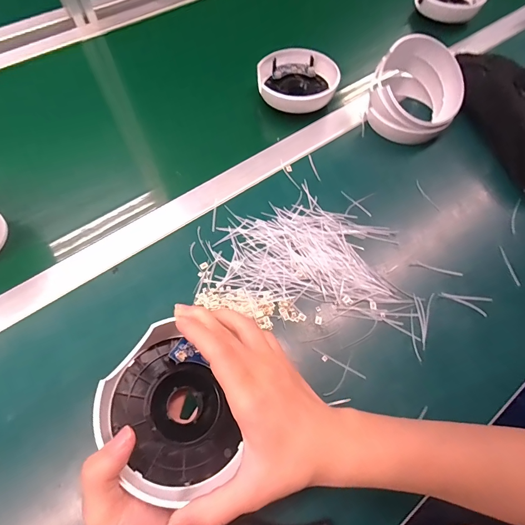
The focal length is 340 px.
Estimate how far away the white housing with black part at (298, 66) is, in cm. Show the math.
Opposite edges: (257, 80), (340, 80)
True size ~ 12.2 cm
Size in pixels = 340 - 257 = 83 px
Depth = focal length * true size / size in pixels = 340 * 12.2 / 83 = 50.0 cm
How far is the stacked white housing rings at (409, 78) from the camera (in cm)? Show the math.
Opposite edges: (414, 33), (414, 145)
True size ~ 14.7 cm
Size in pixels = 145 - 33 = 112 px
Depth = focal length * true size / size in pixels = 340 * 14.7 / 112 = 44.6 cm
